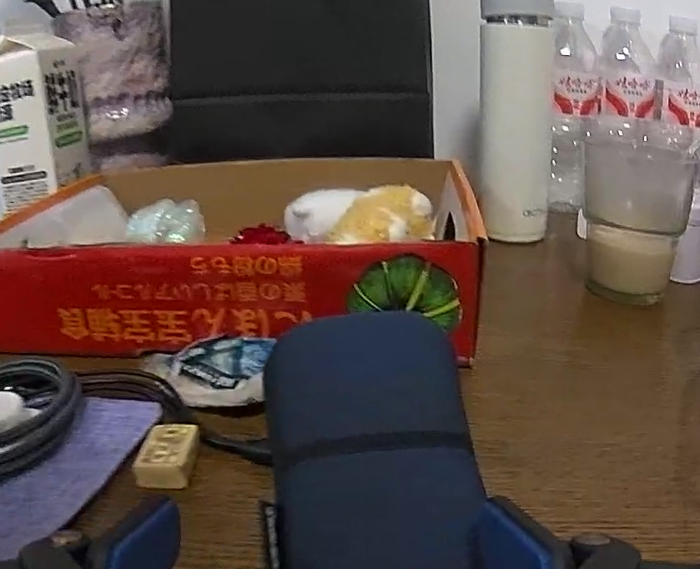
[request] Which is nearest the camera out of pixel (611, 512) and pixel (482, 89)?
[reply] Pixel (611, 512).
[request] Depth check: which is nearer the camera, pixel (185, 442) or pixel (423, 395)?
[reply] Pixel (423, 395).
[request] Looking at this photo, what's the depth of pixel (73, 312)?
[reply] 33.3cm.
